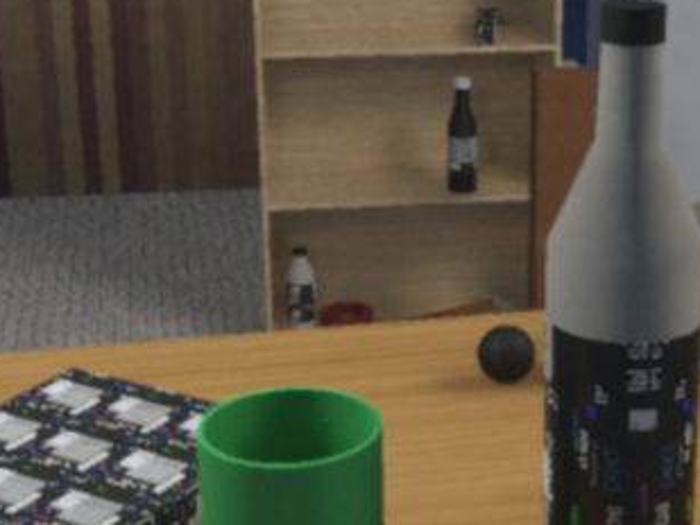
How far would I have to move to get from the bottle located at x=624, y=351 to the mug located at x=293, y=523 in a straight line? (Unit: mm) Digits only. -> 171
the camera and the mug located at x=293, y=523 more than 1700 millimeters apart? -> no
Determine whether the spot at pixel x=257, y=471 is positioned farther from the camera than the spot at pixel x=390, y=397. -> no
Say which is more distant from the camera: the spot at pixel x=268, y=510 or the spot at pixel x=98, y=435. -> spot at pixel x=98, y=435
